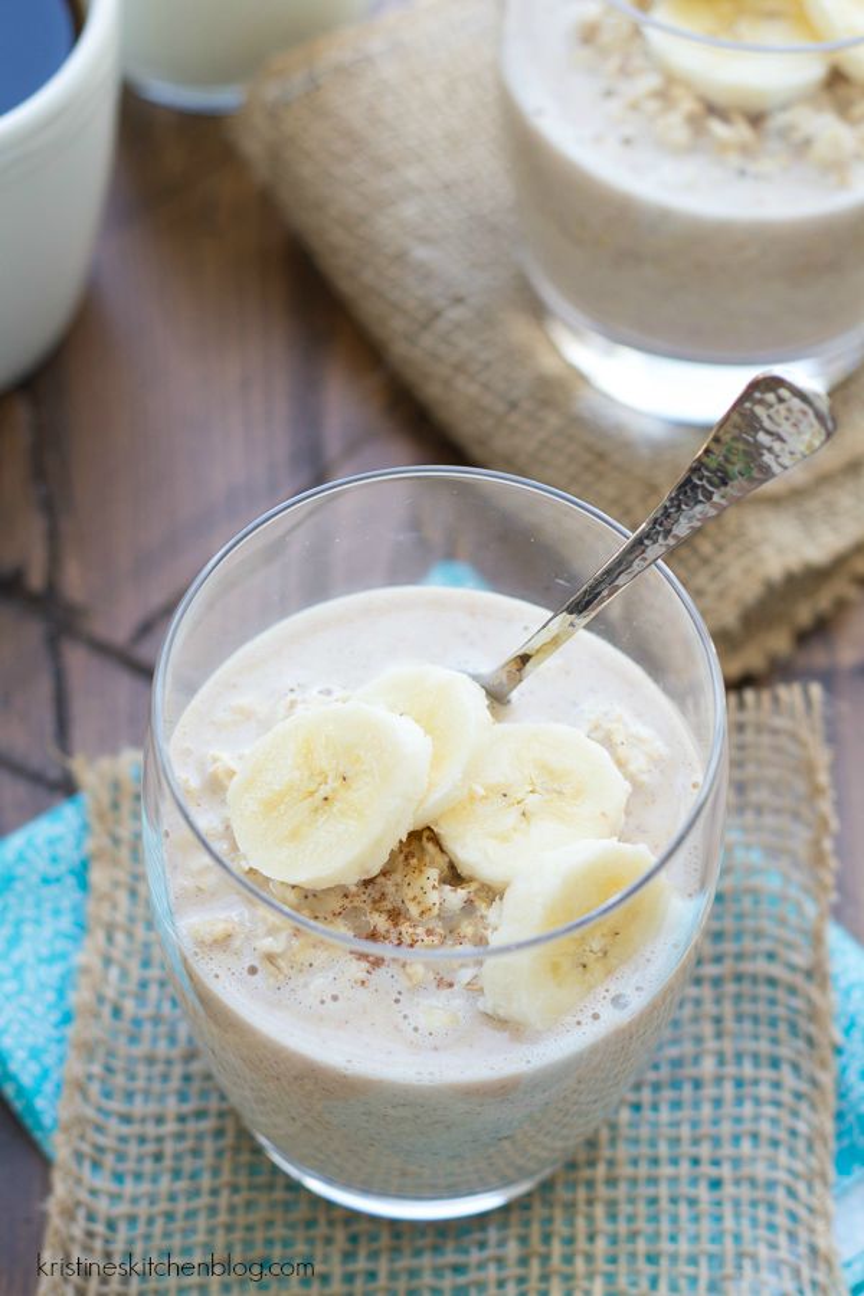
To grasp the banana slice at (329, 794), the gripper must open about 3.4 centimetres.
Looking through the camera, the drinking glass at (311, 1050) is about 39.8 centimetres away.
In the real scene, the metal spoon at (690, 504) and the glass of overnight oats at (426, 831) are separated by 6.8 centimetres, point to point.
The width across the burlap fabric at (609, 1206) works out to 14.0 centimetres.
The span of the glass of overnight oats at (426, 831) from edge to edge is 9.3 centimetres.
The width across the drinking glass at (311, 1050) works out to 9.3 centimetres.
